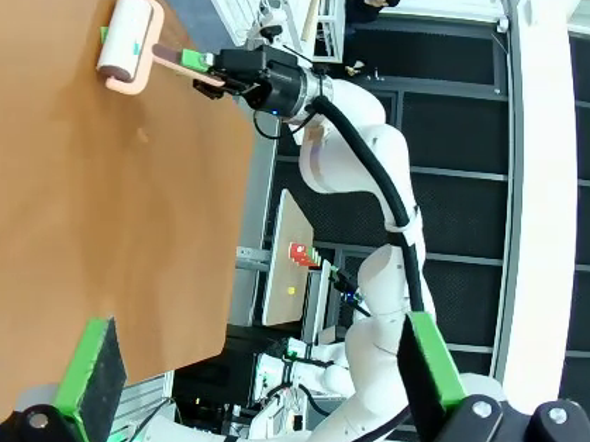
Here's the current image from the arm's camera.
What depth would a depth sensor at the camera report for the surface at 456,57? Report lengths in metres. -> 3.96
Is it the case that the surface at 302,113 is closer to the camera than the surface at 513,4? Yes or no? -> Yes
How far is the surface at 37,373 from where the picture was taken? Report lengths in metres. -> 0.50
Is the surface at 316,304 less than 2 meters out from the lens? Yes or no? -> No
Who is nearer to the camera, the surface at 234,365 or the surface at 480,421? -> surface at 480,421
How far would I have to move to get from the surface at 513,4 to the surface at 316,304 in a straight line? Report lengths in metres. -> 2.85
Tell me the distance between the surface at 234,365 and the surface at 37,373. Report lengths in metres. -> 1.61
